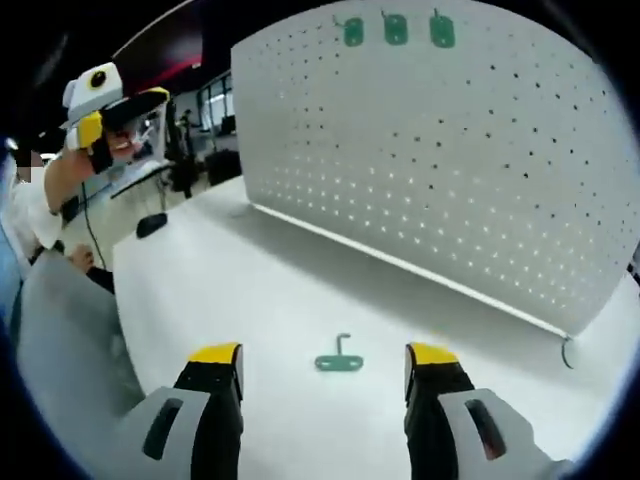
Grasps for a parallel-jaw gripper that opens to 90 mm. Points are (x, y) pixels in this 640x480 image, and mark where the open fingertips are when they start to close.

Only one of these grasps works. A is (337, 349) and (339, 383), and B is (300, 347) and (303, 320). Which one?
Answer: A

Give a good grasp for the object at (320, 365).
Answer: [[338, 350], [338, 381]]

